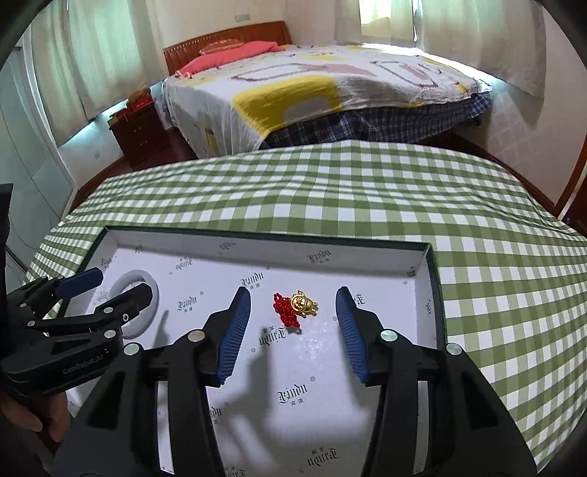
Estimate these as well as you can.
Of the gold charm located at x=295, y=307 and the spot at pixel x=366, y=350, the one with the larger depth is the gold charm located at x=295, y=307.
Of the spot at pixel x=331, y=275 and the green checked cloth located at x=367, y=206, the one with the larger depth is the green checked cloth located at x=367, y=206.
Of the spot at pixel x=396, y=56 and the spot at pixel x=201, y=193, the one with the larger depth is the spot at pixel x=396, y=56.
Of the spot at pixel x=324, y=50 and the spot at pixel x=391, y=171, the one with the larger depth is the spot at pixel x=324, y=50.
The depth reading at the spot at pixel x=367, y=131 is 47.7 centimeters.
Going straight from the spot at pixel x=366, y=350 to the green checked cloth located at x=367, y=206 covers 15.2 centimeters.
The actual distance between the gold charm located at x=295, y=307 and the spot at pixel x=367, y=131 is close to 47.9 centimeters.
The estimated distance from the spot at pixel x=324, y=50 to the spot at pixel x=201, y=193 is 135.7 centimeters.
